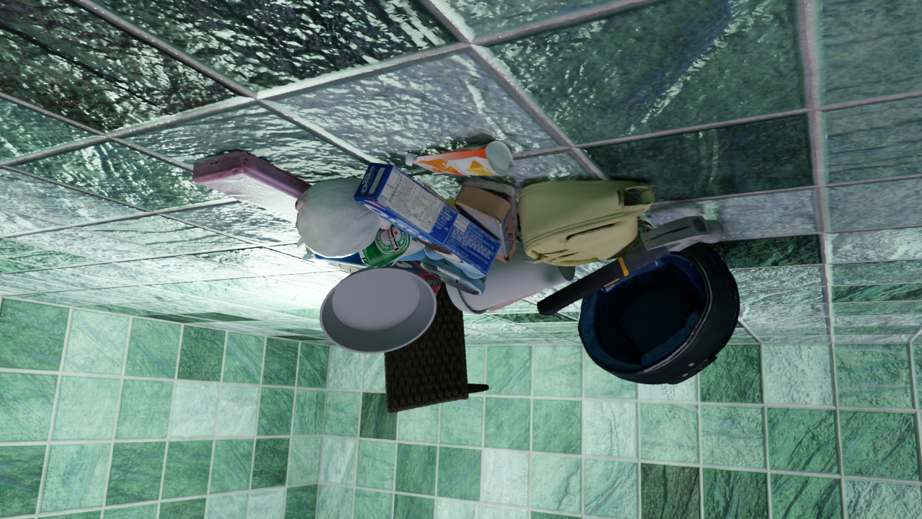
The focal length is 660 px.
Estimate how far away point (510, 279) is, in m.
1.151
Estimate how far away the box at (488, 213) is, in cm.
97.5
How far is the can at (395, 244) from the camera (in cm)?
98.7
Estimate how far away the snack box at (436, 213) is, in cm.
89.5
